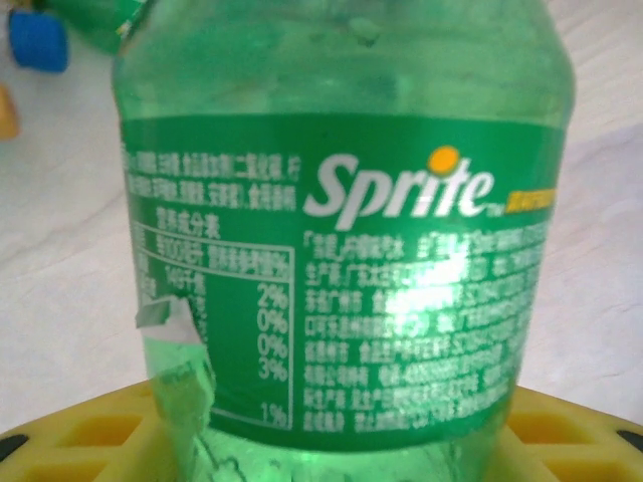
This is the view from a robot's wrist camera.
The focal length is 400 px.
Range to the yellow-capped green Sprite bottle @ (342, 251)? Give it in millimeters. A rough figure will do. Say it as you would aloud. fifty millimetres
Compare the depth of pixel (53, 95) and pixel (417, 292); which is closer to the camera? pixel (417, 292)
I need to know if pixel (448, 217) is closer than 93 millimetres to the camera. yes
How far is pixel (111, 68) from me, looking through this camera? Give it in millimeters. A rough figure will do. Say it as you would aloud. two hundred sixty-seven millimetres
Depth to pixel (23, 122), please. Give it in millimeters. A rough figure will do. Say it as you would aloud. two hundred forty-three millimetres
